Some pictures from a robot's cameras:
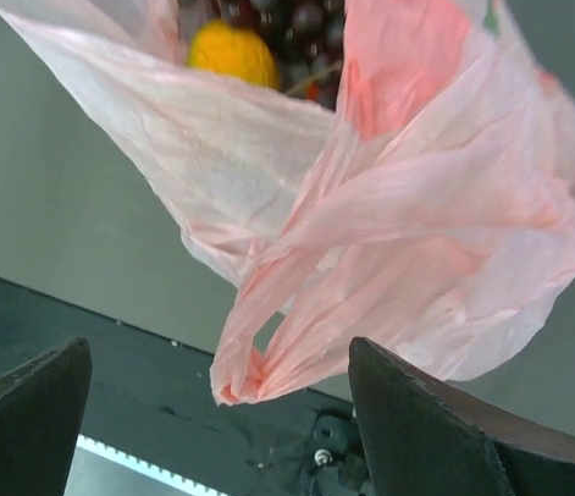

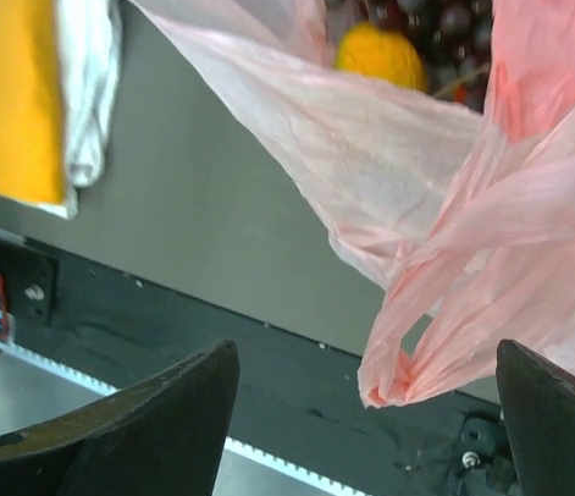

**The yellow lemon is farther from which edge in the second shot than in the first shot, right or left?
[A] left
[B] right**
A

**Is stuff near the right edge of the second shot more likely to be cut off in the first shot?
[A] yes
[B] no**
B

